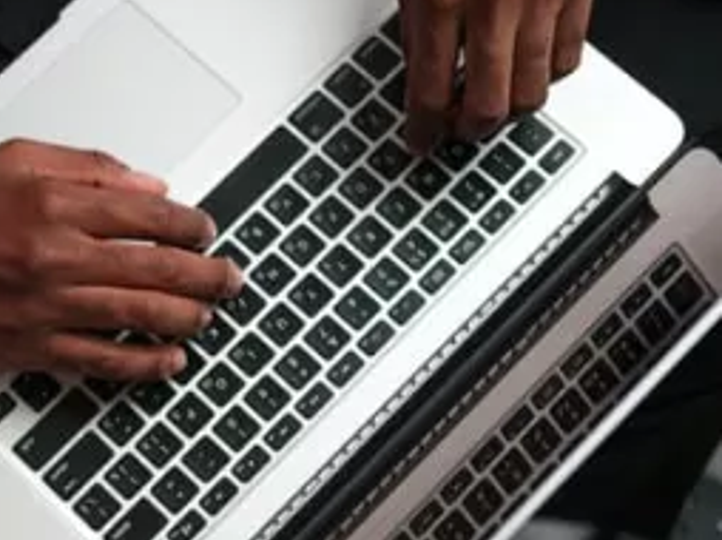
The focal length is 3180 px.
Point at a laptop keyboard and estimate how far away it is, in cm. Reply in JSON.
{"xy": [288, 316], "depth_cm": 142.3}
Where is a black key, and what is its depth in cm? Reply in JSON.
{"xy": [254, 177], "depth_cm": 144.3}
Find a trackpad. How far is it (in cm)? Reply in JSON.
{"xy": [120, 98], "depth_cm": 146.7}
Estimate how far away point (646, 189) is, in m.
1.429
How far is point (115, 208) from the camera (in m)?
1.418
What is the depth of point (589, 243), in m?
1.426
